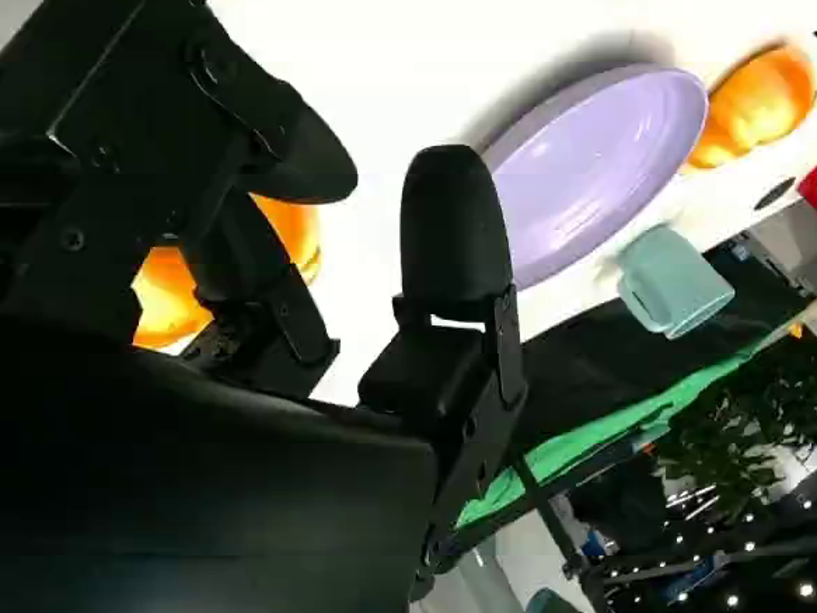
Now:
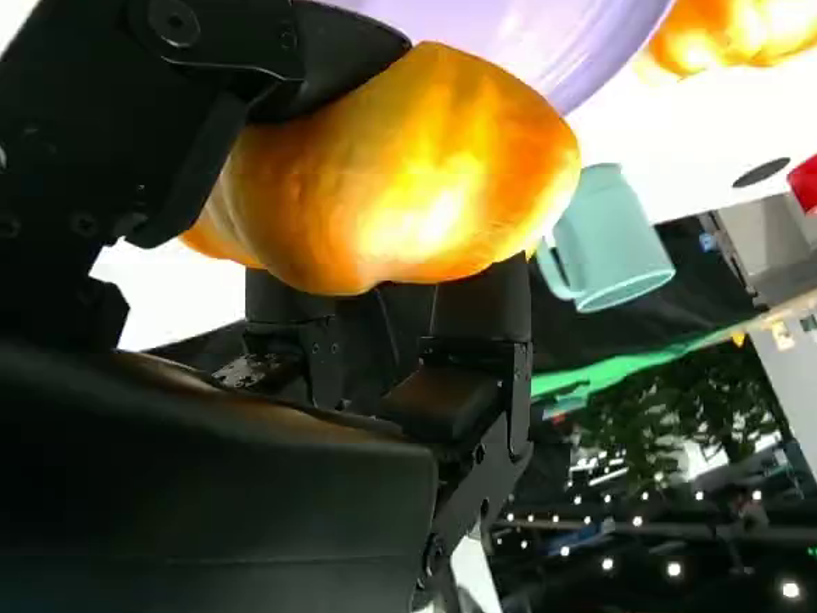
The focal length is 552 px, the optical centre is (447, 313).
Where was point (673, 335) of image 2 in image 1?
[737, 343]
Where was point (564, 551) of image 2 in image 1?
[681, 597]
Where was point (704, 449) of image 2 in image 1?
[796, 452]
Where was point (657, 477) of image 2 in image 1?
[756, 493]
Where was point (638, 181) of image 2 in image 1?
[682, 229]
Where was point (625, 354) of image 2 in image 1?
[700, 369]
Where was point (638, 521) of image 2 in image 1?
[750, 546]
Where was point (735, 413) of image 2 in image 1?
[816, 407]
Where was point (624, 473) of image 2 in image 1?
[719, 498]
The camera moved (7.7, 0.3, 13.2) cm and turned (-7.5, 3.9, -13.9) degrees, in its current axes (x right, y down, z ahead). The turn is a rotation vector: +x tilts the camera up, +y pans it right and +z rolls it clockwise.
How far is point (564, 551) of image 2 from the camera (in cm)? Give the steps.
Match in image 1: (681, 597)
Lens distortion: small
Without the rotation = (681, 597) rotated by (7.5, -3.9, 13.9) degrees = (566, 545)
Shift in y = 545 - 551 = -6 px, too small to triangulate
Depth by eye ≈ 474.6 cm
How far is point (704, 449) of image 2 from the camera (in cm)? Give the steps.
Match in image 1: (796, 452)
Lens distortion: small
Without the rotation = (796, 452) rotated by (7.5, -3.9, 13.9) degrees = (704, 444)
Shift in y = 444 - 449 = -5 px, too small to triangulate
Depth by eye ≈ 402.5 cm
